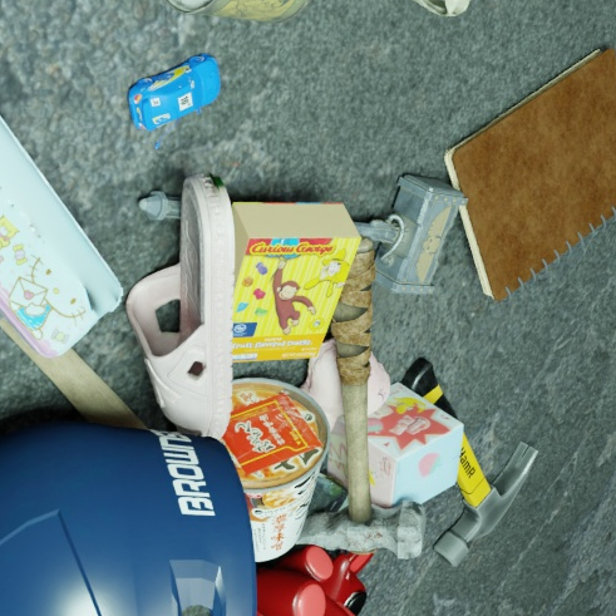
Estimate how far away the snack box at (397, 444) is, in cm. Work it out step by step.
Edges: (329, 445), (461, 444)
True size ~ 12.9 cm
Size in pixels = sqrt((461 - 329)**2 + (445 - 444)**2) = 132 px
Focal length ~ 1150 px
Depth = focal length * true size / size in pixels = 1150 * 12.9 / 132 = 112.4 cm
